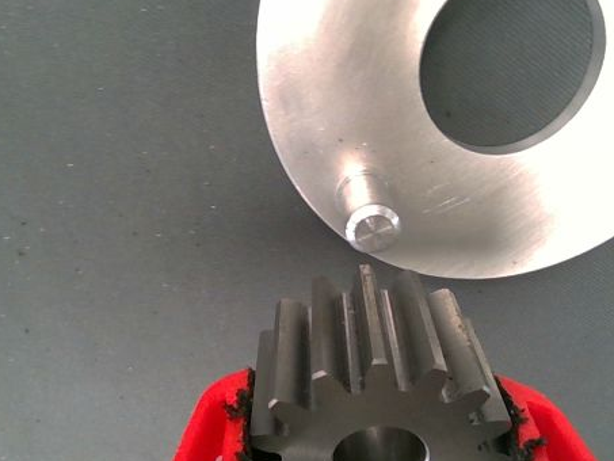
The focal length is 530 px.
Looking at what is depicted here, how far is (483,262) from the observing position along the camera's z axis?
172 millimetres

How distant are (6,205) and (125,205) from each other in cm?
3.7

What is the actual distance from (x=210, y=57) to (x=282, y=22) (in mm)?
22

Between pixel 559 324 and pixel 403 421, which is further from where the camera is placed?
pixel 559 324

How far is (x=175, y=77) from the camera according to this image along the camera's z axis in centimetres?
14.8

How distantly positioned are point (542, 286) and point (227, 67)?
127mm

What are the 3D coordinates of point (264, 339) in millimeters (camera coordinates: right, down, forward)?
(-7, 19, 92)

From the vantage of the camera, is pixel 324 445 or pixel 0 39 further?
pixel 0 39

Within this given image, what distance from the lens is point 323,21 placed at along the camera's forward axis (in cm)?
13.8

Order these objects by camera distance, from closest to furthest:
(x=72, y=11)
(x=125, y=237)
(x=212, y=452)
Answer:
(x=212, y=452)
(x=72, y=11)
(x=125, y=237)

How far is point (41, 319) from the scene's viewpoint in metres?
0.185

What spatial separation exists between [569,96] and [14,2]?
15.3 centimetres

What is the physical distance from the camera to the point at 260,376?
0.087m

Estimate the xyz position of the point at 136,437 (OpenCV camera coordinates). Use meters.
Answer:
(-0.071, 0.085, 0.214)

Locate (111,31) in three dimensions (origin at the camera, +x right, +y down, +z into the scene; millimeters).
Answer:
(-51, -52, 143)

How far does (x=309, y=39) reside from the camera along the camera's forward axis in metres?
0.140

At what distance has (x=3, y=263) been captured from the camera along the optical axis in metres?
0.175

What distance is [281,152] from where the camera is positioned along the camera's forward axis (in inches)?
6.04

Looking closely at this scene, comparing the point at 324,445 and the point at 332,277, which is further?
the point at 332,277

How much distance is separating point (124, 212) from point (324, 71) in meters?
0.076

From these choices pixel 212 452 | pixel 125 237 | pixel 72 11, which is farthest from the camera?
pixel 125 237

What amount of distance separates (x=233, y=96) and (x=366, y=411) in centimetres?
10.1

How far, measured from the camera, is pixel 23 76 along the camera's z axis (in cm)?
14.7
